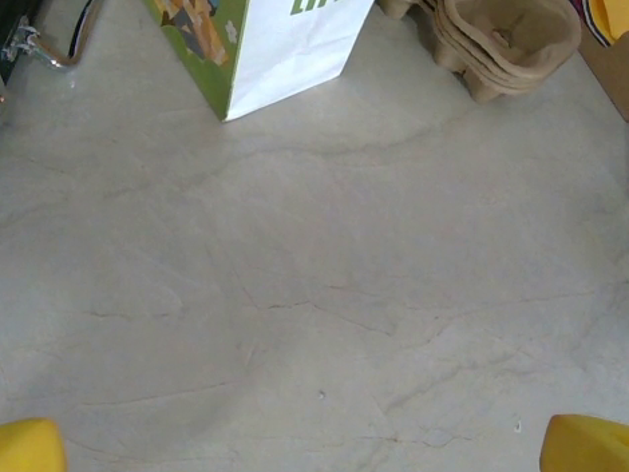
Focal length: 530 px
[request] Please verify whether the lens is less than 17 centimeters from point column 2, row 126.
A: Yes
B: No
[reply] B: No
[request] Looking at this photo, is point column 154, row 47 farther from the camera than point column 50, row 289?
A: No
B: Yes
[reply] B: Yes
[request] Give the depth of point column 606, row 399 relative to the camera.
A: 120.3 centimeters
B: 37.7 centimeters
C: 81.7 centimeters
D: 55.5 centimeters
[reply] B: 37.7 centimeters
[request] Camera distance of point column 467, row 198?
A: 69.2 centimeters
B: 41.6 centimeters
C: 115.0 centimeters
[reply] B: 41.6 centimeters
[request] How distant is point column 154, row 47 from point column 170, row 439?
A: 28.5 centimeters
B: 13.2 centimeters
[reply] A: 28.5 centimeters
